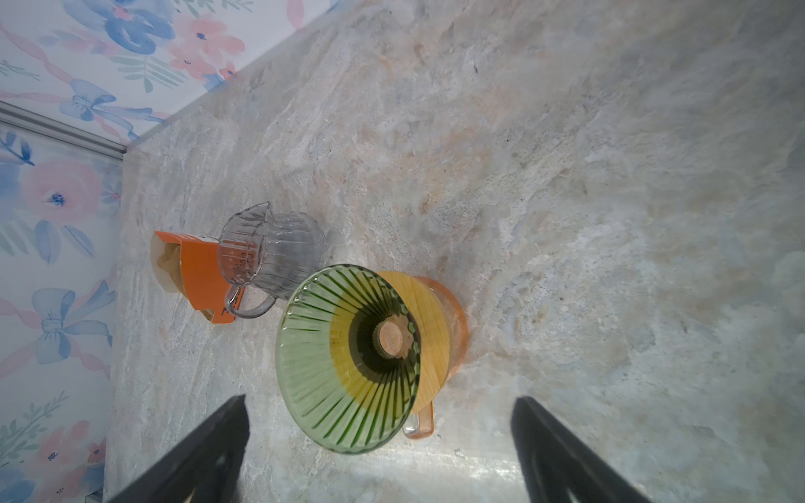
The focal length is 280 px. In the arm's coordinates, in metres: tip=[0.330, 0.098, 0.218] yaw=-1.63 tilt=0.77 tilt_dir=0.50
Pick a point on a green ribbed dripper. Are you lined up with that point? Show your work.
Green ribbed dripper: pixel (348, 339)
Where the gripper would land, going straight down: (451, 356)
Error right in the picture ~ -0.082 m
Error up in the picture ~ 0.006 m
Picture right, in the arm's axes = (cos(yaw), sin(yaw)) = (cos(-1.63), sin(-1.63)) = (-0.059, -0.998)
Picture up, in the arm's axes = (-sin(yaw), cos(yaw)) = (0.998, -0.059)
Move = error right * picture right + error up * picture up = -0.082 * (-0.059, -0.998) + 0.006 * (0.998, -0.059) = (0.011, 0.081) m
New position = tip + move = (0.330, 0.098) + (0.011, 0.081) = (0.341, 0.179) m
Length of the move = sqrt(0.011**2 + 0.081**2) = 0.082 m
Lined up (within 0.02 m)? 0.082 >= 0.02, so no
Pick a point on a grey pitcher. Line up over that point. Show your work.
Grey pitcher: pixel (269, 247)
Where the gripper would land, going straight down: (451, 356)
Error right in the picture ~ -0.189 m
Error up in the picture ~ 0.088 m
Picture right, in the arm's axes = (cos(yaw), sin(yaw)) = (cos(-1.63), sin(-1.63)) = (-0.059, -0.998)
Picture up, in the arm's axes = (-sin(yaw), cos(yaw)) = (0.998, -0.059)
Move = error right * picture right + error up * picture up = -0.189 * (-0.059, -0.998) + 0.088 * (0.998, -0.059) = (0.099, 0.183) m
New position = tip + move = (0.330, 0.098) + (0.099, 0.183) = (0.429, 0.281) m
Length of the move = sqrt(0.099**2 + 0.183**2) = 0.208 m
Lined up before moving (within 0.02 m)? 0.208 >= 0.02, so no
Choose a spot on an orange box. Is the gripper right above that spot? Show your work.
Orange box: pixel (183, 254)
Where the gripper would land, going straight down: (451, 356)
Error right in the picture ~ -0.309 m
Error up in the picture ~ 0.087 m
Picture right, in the arm's axes = (cos(yaw), sin(yaw)) = (cos(-1.63), sin(-1.63)) = (-0.059, -0.998)
Picture up, in the arm's axes = (-sin(yaw), cos(yaw)) = (0.998, -0.059)
Move = error right * picture right + error up * picture up = -0.309 * (-0.059, -0.998) + 0.087 * (0.998, -0.059) = (0.105, 0.303) m
New position = tip + move = (0.330, 0.098) + (0.105, 0.303) = (0.435, 0.401) m
Length of the move = sqrt(0.105**2 + 0.303**2) = 0.321 m
Lined up (within 0.02 m)? 0.321 >= 0.02, so no
